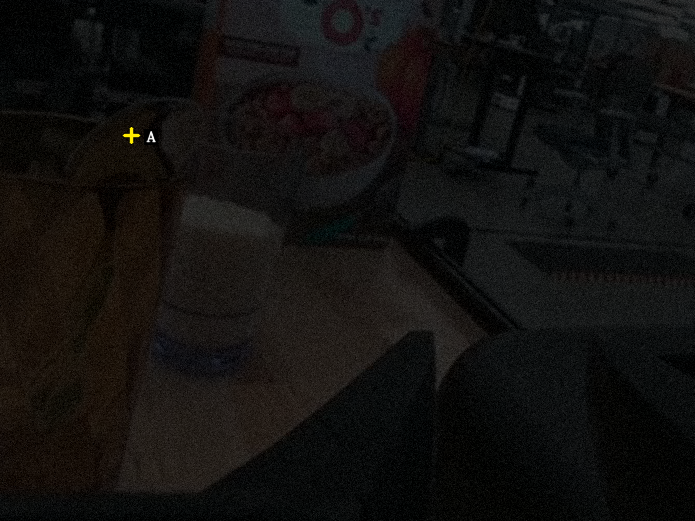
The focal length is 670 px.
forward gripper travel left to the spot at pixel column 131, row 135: 15.9 centimetres
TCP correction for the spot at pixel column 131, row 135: left by 13.2 centimetres and up by 0.7 centimetres
